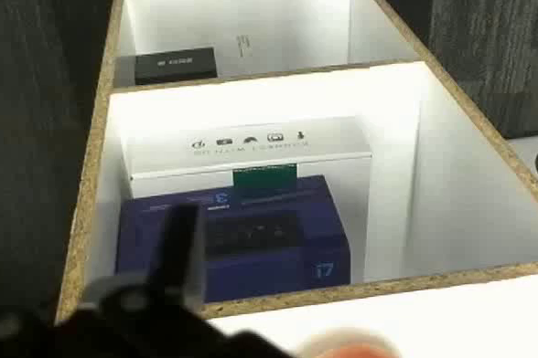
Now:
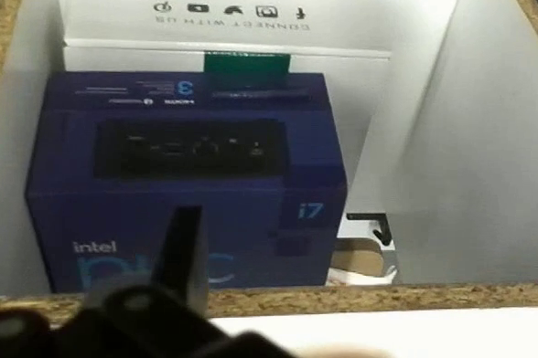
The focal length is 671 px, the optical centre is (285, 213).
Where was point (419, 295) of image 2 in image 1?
[393, 285]
